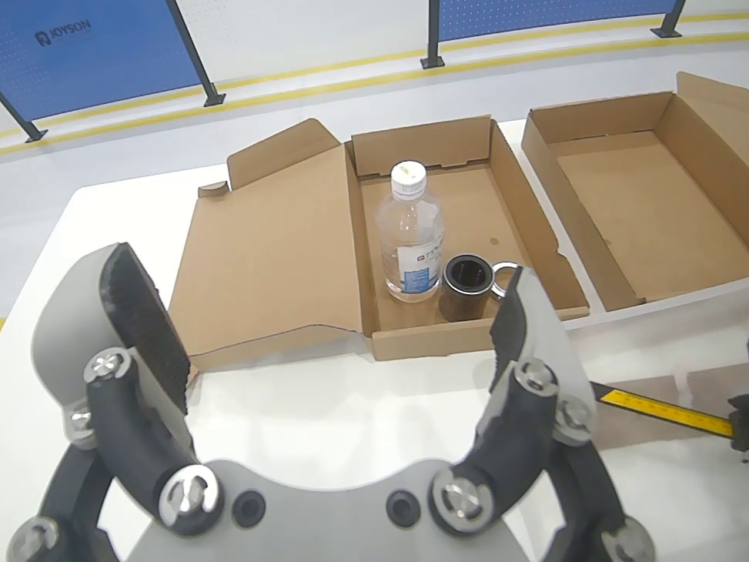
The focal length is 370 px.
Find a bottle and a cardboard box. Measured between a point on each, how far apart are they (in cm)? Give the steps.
Bottle: at (410, 216), depth ~ 33.9 cm
Cardboard box: at (280, 267), depth ~ 46.0 cm
Gap across the image ~ 14.4 cm
Depth gap = 46.0 - 33.9 = 12.1 cm
Straight-line distance = sqrt(gap across the image**2 + depth gap**2) = sqrt(14.4**2 + 12.1**2) = 18.8 cm
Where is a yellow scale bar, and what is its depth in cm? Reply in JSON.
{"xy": [667, 411], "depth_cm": 30.9}
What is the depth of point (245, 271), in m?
0.48
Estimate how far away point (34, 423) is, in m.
0.44
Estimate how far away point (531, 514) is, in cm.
30.3
